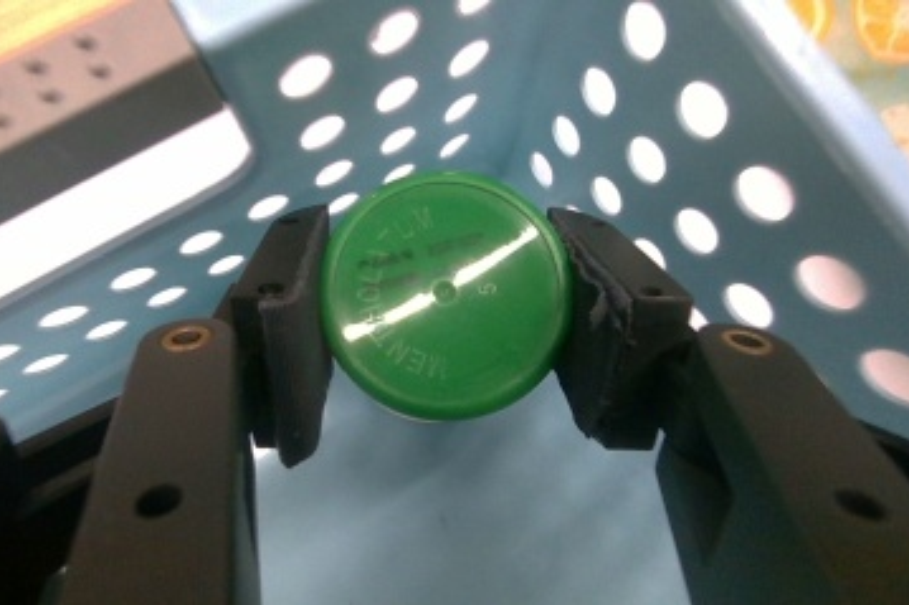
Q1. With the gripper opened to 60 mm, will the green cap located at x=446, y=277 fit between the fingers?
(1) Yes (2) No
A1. (1) Yes

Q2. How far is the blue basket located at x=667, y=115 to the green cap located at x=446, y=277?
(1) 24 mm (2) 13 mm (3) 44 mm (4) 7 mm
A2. (3) 44 mm

